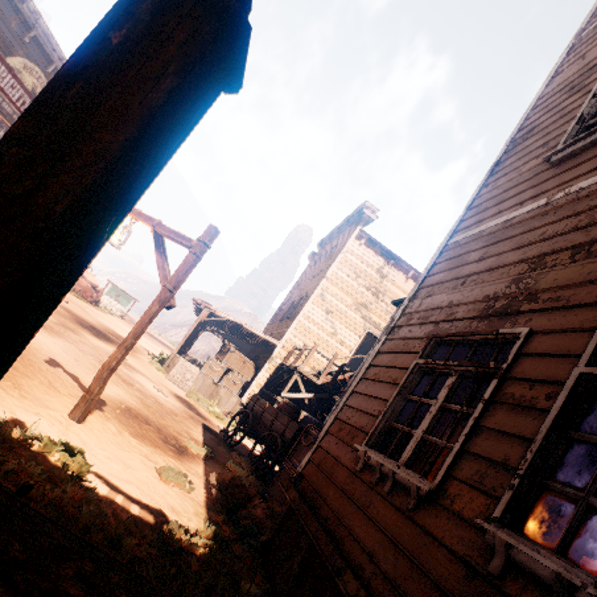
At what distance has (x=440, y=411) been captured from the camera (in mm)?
3915

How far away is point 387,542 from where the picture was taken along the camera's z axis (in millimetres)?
3236

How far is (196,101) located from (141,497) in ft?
15.3

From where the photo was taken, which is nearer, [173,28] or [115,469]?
[173,28]

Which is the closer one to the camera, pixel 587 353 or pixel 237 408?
pixel 587 353

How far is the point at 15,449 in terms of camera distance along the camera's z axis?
148 inches

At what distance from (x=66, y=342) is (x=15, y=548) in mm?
10519

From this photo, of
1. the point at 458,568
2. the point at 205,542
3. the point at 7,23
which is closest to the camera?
the point at 458,568

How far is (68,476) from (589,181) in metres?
5.70

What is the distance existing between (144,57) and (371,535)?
3.61m

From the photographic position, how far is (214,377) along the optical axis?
19.2 metres

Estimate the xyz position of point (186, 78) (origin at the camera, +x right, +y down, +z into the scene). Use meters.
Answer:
(-0.32, -0.61, 1.20)

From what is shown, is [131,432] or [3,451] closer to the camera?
[3,451]

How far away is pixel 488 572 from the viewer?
2.38 m

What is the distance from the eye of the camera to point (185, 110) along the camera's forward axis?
1289mm

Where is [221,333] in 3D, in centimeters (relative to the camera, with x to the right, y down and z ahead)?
(-618, 287, 3270)

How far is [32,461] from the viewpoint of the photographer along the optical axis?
3.59 metres

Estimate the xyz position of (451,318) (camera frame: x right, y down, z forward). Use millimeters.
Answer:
(1617, 244, 4718)

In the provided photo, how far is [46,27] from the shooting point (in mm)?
16738

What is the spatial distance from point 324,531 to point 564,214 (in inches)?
145

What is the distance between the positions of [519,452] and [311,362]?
17.7 m

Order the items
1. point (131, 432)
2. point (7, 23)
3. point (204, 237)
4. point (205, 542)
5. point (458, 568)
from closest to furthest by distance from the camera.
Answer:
point (458, 568) < point (205, 542) < point (204, 237) < point (131, 432) < point (7, 23)

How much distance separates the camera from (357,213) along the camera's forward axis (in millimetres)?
22406
